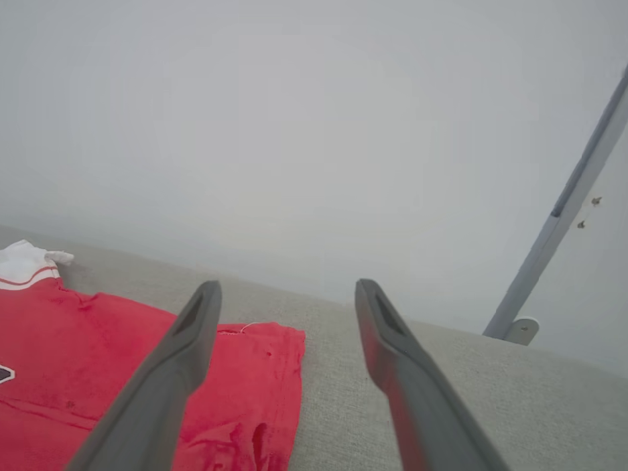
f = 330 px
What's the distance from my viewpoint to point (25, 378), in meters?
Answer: 0.234 meters.
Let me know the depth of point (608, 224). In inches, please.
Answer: 20.7 inches.
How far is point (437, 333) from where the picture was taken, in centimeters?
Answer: 38.9 centimeters.
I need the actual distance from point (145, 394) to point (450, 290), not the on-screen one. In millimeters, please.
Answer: 554 millimeters.
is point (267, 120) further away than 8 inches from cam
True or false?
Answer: True.
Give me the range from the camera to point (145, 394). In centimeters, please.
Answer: 6.5 centimeters.
